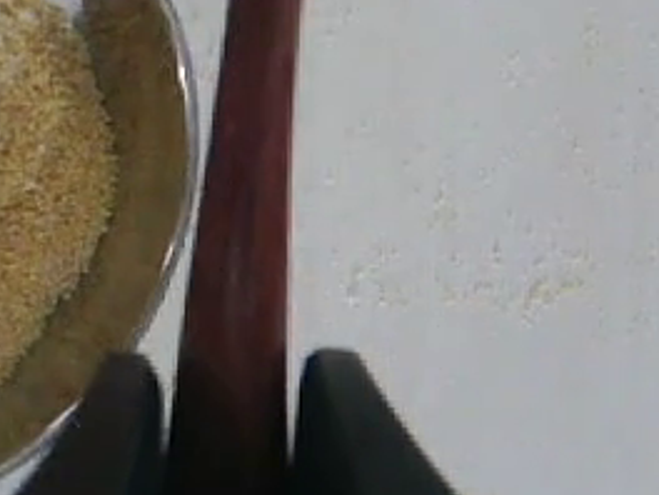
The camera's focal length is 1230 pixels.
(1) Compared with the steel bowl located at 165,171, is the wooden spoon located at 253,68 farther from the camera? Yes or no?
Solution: No.
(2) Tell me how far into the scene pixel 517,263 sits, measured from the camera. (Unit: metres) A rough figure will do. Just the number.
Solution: 0.46
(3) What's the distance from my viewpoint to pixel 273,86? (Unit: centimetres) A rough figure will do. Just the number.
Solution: 11
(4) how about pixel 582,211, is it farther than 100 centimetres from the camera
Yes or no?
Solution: No.
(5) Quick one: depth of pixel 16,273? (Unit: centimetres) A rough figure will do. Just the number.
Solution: 27
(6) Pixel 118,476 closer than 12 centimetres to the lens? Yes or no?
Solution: Yes.
